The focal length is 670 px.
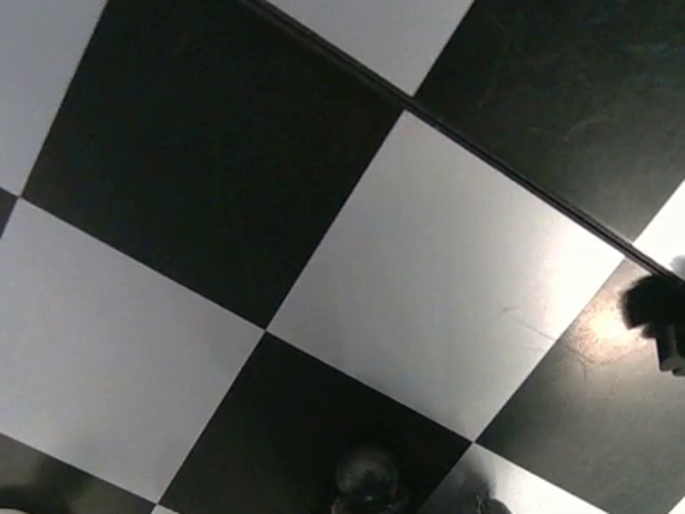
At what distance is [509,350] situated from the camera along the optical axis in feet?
0.272

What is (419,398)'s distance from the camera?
0.086 m

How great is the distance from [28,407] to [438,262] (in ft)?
0.184

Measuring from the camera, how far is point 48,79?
75mm

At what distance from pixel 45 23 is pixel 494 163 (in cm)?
4.9

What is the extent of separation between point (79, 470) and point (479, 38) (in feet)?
0.247

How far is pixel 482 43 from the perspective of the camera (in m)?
0.071

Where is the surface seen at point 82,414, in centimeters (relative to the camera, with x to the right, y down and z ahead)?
(-3.4, 2.1, 8.9)

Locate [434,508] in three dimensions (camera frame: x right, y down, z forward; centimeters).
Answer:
(1.3, 3.5, 9.2)

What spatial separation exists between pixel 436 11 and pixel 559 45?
0.54 inches

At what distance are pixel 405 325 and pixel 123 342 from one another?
0.035 meters

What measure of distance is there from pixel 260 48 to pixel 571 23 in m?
0.033

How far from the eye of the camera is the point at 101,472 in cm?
9.2

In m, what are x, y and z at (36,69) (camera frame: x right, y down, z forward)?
(-0.032, -0.020, 0.075)

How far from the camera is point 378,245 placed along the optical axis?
0.079m

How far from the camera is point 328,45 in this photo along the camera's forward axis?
72 millimetres

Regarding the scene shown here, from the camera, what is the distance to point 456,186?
0.076 metres

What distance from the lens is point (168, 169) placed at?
0.078 metres
